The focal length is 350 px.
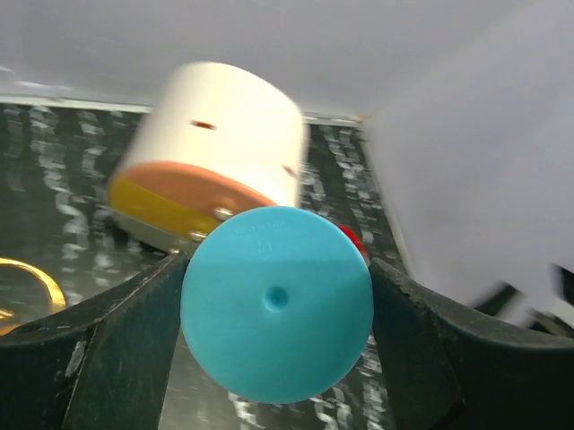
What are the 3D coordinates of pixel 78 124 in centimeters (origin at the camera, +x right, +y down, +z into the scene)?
(-31.5, -14.6, 54.3)

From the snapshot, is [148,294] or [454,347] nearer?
[454,347]

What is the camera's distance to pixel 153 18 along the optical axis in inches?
18.95

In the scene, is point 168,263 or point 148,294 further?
point 168,263

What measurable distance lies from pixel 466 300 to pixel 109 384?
892 mm

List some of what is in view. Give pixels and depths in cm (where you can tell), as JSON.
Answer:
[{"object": "light blue wine glass", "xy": [277, 305]}, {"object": "white-and-orange rounded drawer box", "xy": [215, 152], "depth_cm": 36.4}]

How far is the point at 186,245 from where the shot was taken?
0.49 m

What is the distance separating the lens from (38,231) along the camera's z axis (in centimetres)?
46.5

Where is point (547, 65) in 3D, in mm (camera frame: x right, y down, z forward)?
(511, -290, 665)

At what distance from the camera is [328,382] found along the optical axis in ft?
0.42

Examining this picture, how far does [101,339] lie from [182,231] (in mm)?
392

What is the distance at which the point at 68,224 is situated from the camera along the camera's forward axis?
48.9 cm

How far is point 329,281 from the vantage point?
0.13m

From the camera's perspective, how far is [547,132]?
672 millimetres

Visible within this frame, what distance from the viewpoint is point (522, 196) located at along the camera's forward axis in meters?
0.71

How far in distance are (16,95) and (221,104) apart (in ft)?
1.13

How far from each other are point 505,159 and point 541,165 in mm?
66

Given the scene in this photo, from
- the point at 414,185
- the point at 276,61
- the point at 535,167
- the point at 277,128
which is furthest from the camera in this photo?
the point at 414,185
